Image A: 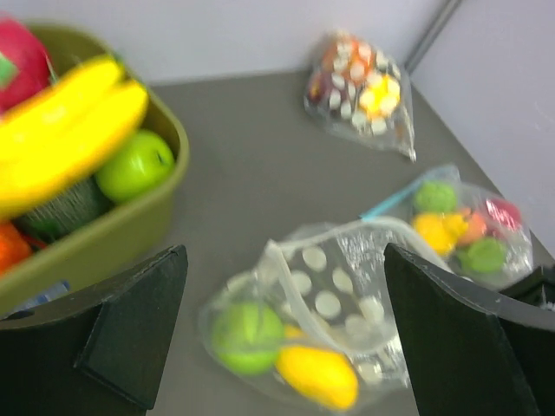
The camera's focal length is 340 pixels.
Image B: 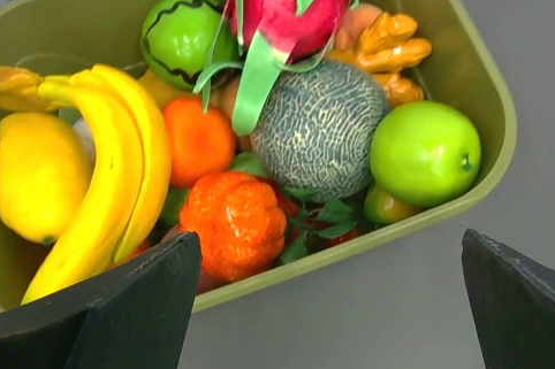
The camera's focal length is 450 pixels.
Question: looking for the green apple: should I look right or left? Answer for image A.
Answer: Left.

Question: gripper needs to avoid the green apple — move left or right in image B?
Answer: Left.

